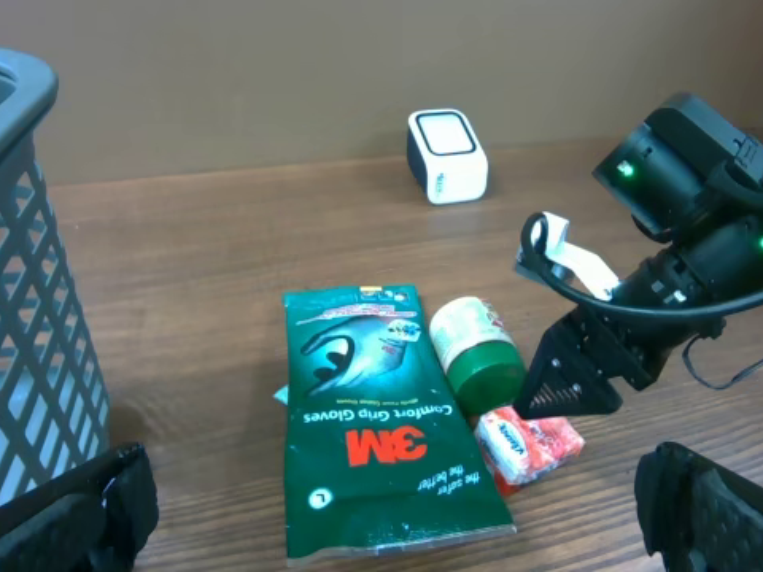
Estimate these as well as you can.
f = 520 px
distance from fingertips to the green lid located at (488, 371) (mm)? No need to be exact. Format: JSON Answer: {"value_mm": 332}
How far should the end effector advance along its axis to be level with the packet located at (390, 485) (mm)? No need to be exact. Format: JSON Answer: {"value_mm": 176}
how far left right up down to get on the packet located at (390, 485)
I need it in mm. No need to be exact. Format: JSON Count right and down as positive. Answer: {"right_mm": -9, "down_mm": 193}
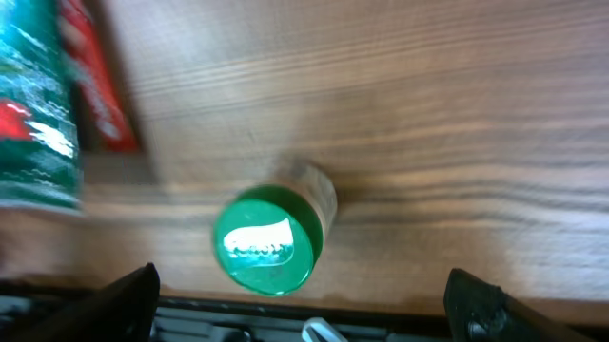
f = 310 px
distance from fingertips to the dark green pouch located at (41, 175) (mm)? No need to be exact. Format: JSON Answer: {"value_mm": 270}
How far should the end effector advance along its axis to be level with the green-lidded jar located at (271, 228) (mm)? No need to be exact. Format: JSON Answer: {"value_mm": 70}
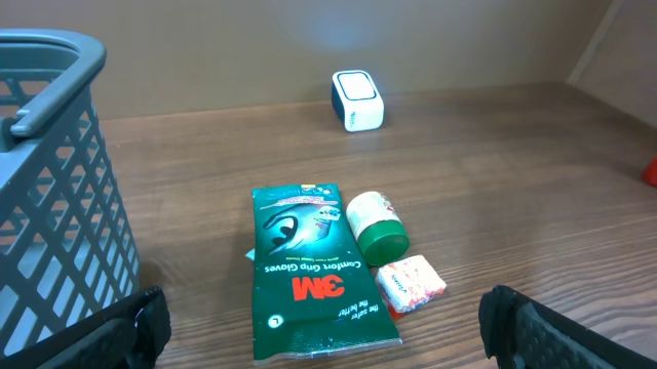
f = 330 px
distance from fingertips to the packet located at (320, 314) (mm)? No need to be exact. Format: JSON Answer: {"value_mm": 261}
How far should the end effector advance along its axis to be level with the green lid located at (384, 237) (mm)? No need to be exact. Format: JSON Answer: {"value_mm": 275}
